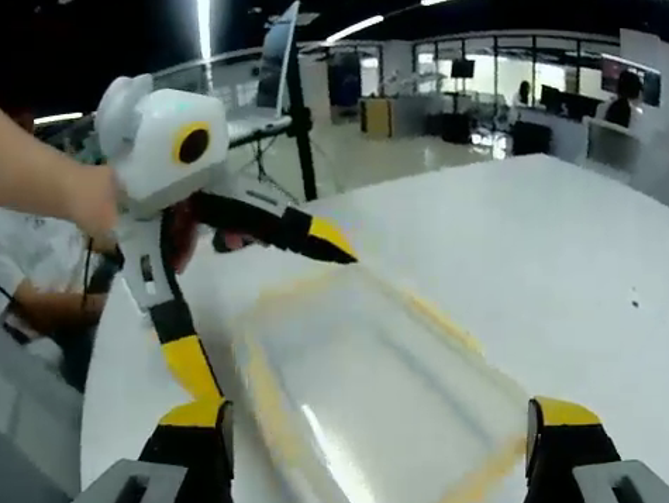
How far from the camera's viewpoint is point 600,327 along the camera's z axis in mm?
201

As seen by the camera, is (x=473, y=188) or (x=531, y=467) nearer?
(x=531, y=467)

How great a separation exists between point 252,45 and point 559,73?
522.1 cm

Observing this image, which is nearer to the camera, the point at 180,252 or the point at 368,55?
the point at 180,252

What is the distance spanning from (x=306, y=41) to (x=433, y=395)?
614.1 centimetres

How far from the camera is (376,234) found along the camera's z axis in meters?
0.41

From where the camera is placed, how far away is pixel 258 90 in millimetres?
694

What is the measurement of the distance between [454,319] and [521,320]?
0.07 metres

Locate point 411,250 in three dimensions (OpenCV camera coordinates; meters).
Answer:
(0.097, -0.002, 0.368)

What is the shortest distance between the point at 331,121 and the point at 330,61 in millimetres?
1175

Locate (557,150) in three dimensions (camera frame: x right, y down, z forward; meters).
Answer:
(2.823, -1.380, 2.927)

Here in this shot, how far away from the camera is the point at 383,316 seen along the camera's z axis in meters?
0.28

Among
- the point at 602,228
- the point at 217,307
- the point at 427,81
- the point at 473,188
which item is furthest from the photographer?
the point at 427,81

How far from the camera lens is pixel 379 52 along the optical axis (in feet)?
15.87

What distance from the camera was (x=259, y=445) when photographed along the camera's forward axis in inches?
6.95

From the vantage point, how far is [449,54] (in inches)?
173.94

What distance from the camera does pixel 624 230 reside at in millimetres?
341

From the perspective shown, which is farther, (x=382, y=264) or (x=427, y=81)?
(x=427, y=81)

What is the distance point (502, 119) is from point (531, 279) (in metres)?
4.81

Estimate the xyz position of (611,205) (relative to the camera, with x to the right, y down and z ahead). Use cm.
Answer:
(58.6, -11.1, 42.8)

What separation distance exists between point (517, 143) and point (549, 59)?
193.2 cm

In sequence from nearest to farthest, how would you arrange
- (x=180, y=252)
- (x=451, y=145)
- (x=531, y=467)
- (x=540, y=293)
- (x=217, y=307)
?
(x=531, y=467) → (x=180, y=252) → (x=540, y=293) → (x=217, y=307) → (x=451, y=145)

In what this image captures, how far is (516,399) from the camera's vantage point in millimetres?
172
